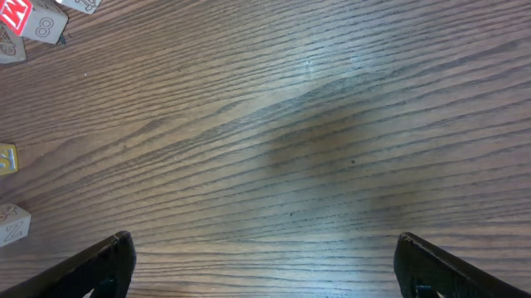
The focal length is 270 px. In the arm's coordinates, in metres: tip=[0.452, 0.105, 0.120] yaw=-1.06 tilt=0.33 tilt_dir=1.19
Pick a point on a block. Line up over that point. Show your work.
Block: pixel (15, 218)
Going straight down, the gripper lands at: (296, 165)
Gap right in the image ≈ -0.293 m
Gap up in the image ≈ -0.072 m
Image right, in the arm's axes = (cos(yaw), sin(yaw)) = (cos(-1.06), sin(-1.06)) = (0.489, -0.872)
Image up, in the arm's axes = (-sin(yaw), cos(yaw)) = (0.872, 0.489)
Move = gap right * image right + gap up * image up = -0.293 * (0.489, -0.872) + (-0.072) * (0.872, 0.489) = (-0.206, 0.220) m
Goal = tip + move = (0.452, 0.105) + (-0.206, 0.220) = (0.246, 0.325) m
Length of the move = sqrt((-0.206)^2 + 0.220^2) = 0.301 m
Lined up to begin with (within 0.02 m)? 0.301 >= 0.02, so no
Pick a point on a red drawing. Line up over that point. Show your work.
Red drawing: pixel (13, 19)
Going straight down, the gripper lands at: (296, 165)
Gap right in the image ≈ -0.229 m
Gap up in the image ≈ 0.115 m
Image right, in the arm's axes = (cos(yaw), sin(yaw)) = (cos(-1.06), sin(-1.06)) = (0.489, -0.872)
Image up, in the arm's axes = (-sin(yaw), cos(yaw)) = (0.872, 0.489)
Move = gap right * image right + gap up * image up = -0.229 * (0.489, -0.872) + 0.115 * (0.872, 0.489) = (-0.012, 0.256) m
Goal = tip + move = (0.452, 0.105) + (-0.012, 0.256) = (0.440, 0.361) m
Length of the move = sqrt((-0.012)^2 + 0.256^2) = 0.256 m
Lined up to begin with (within 0.02 m)? 0.256 >= 0.02, so no
